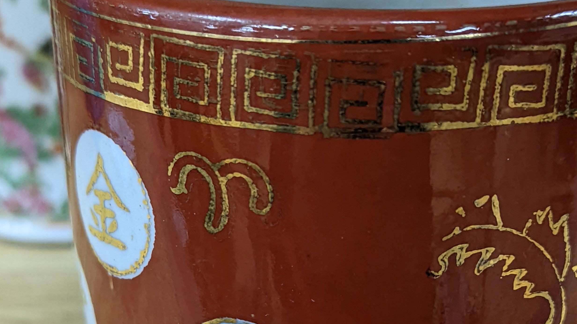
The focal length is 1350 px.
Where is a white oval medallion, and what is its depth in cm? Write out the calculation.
Location: (113, 205)
Edges: (91, 130), (134, 276)
Span in pixels = sqrt((134 - 91)^2 + (276 - 130)^2) = 152 px
Actual span ≈ 2.2 cm
Distance = focal length * actual span / span in pixels = 1350 * 2.2 / 152 = 19.5 cm
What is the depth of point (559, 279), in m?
0.186
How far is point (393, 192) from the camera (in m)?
0.177
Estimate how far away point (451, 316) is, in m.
0.185
